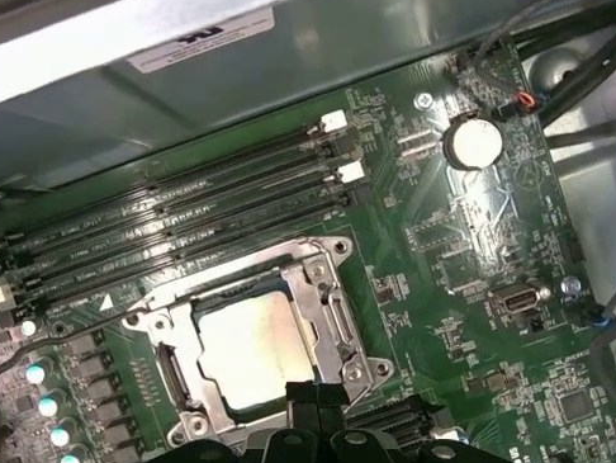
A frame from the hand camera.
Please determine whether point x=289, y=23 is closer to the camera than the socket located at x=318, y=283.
Yep
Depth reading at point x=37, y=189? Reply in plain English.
The photo places point x=37, y=189 at a depth of 20.3 cm.
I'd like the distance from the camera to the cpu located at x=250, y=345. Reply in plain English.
The camera sees the cpu located at x=250, y=345 at a depth of 21.2 cm.
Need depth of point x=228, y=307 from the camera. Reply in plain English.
Point x=228, y=307 has a depth from the camera of 21.0 cm.
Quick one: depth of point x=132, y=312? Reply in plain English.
Measured from the camera, point x=132, y=312 is 21.4 cm away.
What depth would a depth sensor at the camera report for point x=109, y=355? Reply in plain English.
The distance between the lens and point x=109, y=355 is 21.8 cm.
